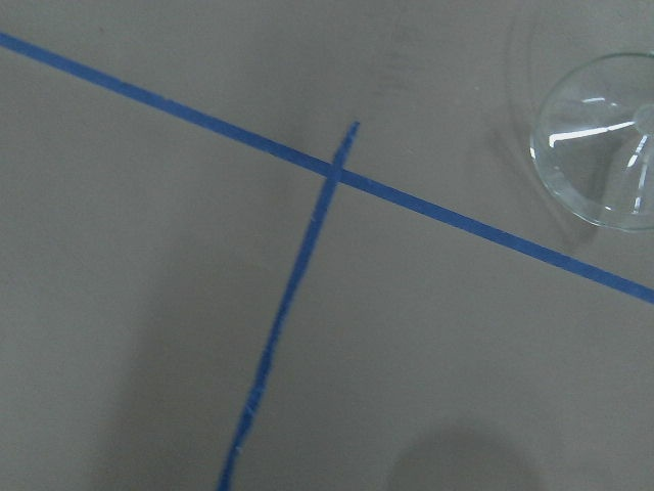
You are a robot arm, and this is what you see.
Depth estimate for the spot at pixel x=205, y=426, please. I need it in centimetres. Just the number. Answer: 35.3
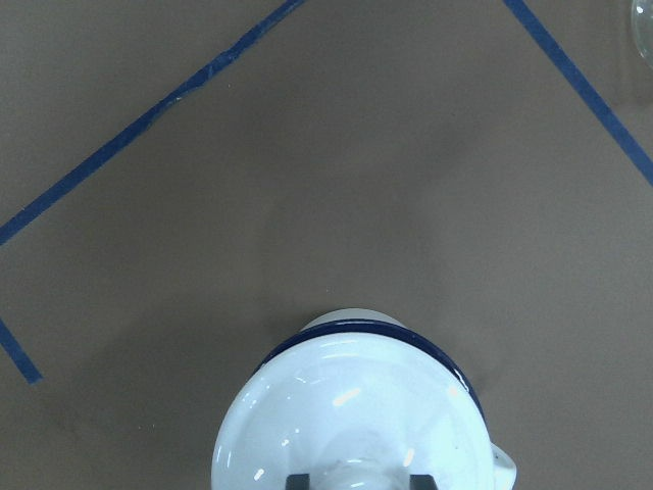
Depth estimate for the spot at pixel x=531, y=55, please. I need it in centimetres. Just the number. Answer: 29.7
